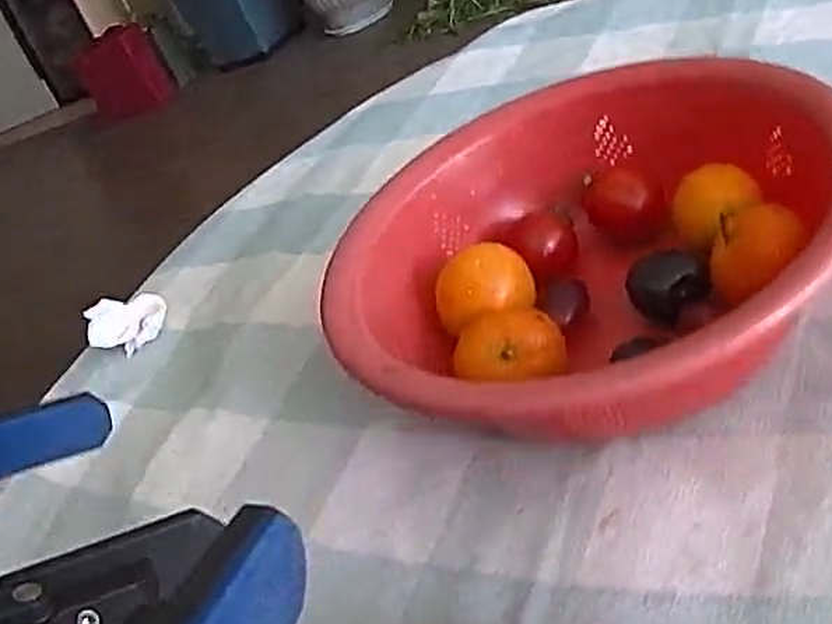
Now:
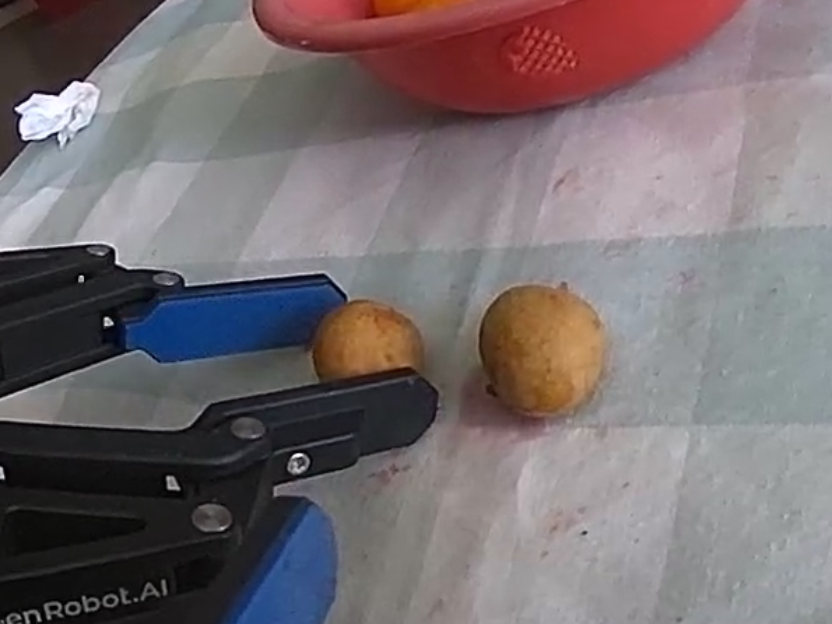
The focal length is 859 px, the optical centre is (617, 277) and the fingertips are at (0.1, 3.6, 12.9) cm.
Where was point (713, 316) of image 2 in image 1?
out of view
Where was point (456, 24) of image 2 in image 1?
[518, 408]
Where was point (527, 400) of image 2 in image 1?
out of view
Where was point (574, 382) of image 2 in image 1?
out of view
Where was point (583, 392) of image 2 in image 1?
out of view
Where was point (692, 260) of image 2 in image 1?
[718, 621]
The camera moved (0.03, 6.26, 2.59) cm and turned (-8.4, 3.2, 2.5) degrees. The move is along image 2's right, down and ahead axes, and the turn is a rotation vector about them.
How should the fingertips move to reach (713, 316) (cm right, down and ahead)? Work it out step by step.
Same point in image 1: out of view, so can't triangulate
Depth ≈ 19.1 cm
Right of the camera = (x − centre x) × depth / focal length = (713 − 617) × 19.1 / 859 = 2.1 cm
Down from the camera = (y − centre y) × depth / focal length = (316 − 277) × 19.1 / 859 = 0.9 cm
From the fingertips = (right, down, depth) − fingertips = (2.1, 0.9, 19.1) − (0.1, 3.6, 12.9) = (2.0, -2.7, 6.2) cm
Between the fingers? no
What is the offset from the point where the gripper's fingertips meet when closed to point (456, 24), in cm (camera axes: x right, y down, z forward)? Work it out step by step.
Same point in image 1: (518, 408)
Lens distortion: small
Without the rotation = (518, 408) rotated by (8.4, -3.2, -2.5) degrees = (473, 287)
Parallax in y = 287 − 24 = 263 px
Pixels from centre = 287 − 277 = 10 px
Depth = (focal length × move down − pixels from centre × move ahead) / parallax = (859 × 6.26 − 10 × 2.59) / 263 = (5377.34 − 25.9) / 263 = 5351.44 / 263 = 20.3 cm
Right of the camera ≈ -4.0 cm
Down from the camera ≈ -6.3 cm
From the fingertips = (right, down, depth) − fingertips = (-4.0, -6.3, 20.3) − (0.1, 3.6, 12.9) = (-4.1, -9.9, 7.4) cm
Between the fingers? no
